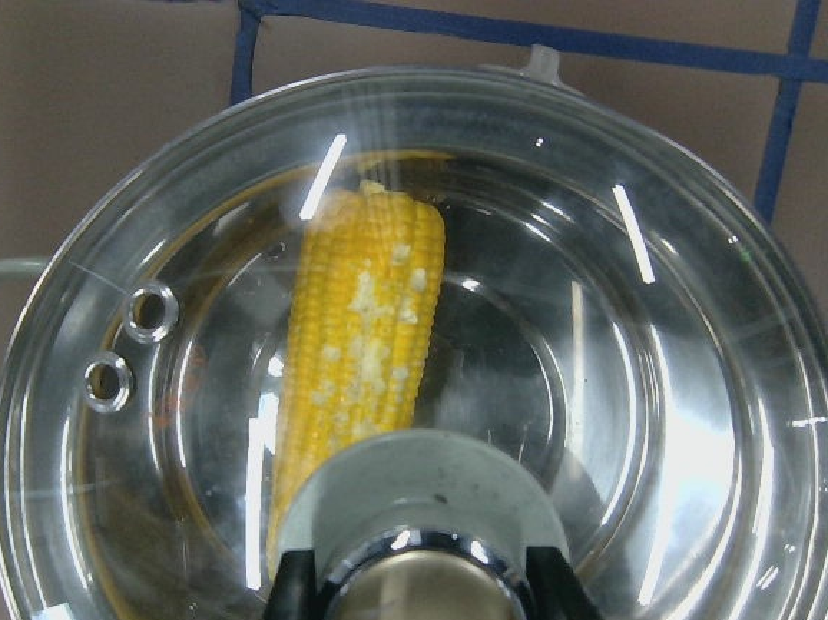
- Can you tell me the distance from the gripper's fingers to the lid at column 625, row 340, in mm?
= 136
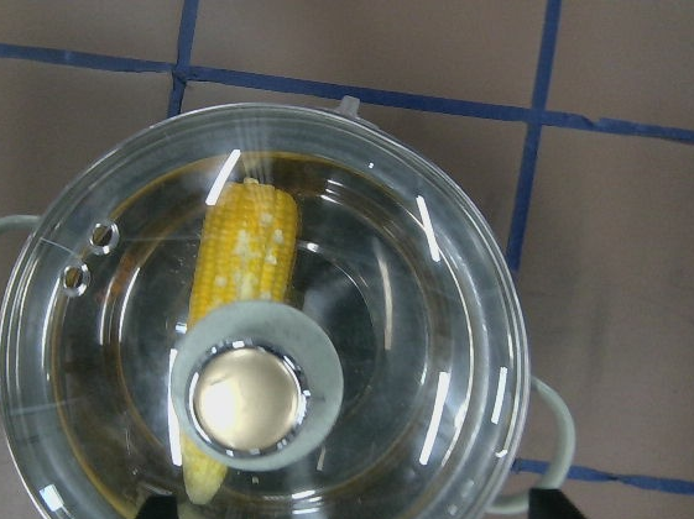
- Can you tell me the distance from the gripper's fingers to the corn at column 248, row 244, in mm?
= 168
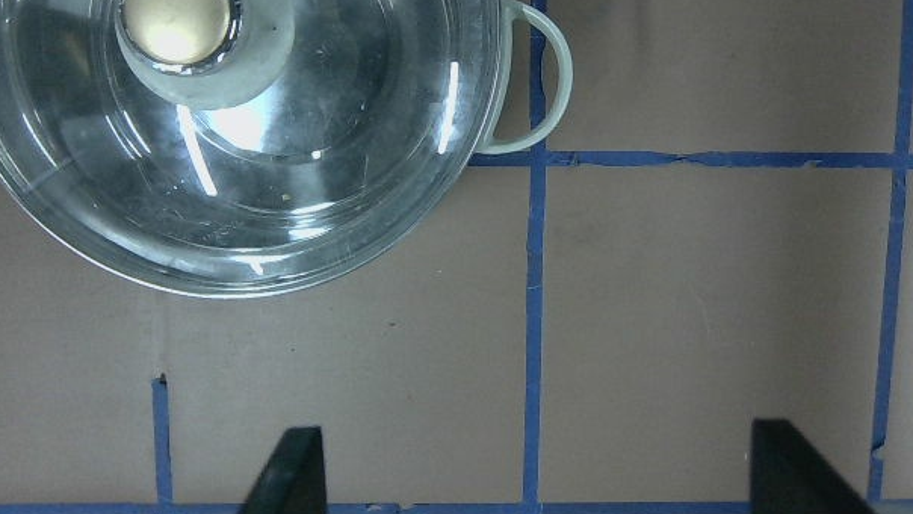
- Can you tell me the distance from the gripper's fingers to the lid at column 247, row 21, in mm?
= 178
